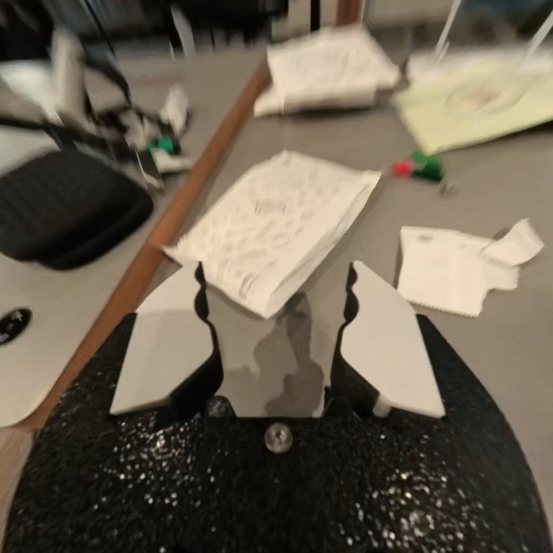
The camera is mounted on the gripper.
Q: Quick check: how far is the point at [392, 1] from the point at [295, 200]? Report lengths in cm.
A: It's about 395.3 centimetres.
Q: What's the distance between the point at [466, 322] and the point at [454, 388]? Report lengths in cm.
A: 16.0 centimetres
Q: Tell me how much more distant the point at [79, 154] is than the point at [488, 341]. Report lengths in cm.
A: About 8.1 centimetres.
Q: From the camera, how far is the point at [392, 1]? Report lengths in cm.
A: I'd estimate 255.7 centimetres.
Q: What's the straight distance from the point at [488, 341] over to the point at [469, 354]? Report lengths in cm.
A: Roughly 2.0 centimetres in a straight line.
